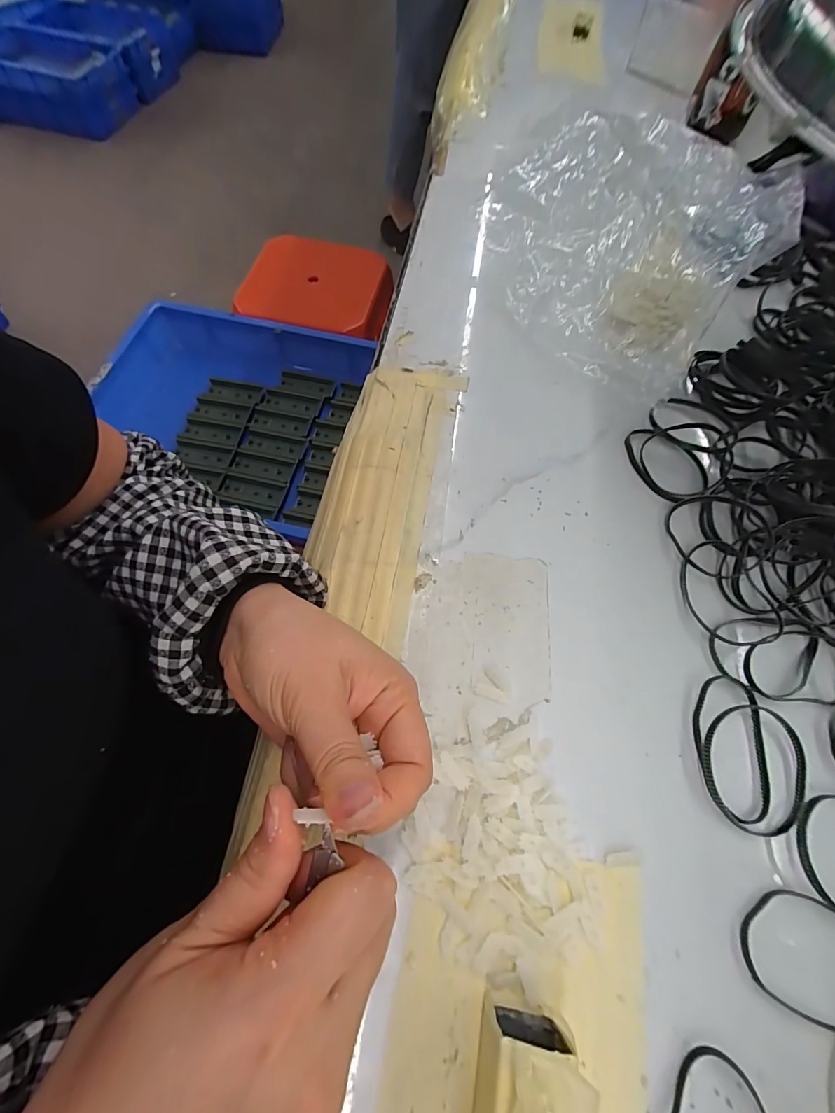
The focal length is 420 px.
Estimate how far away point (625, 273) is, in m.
0.299
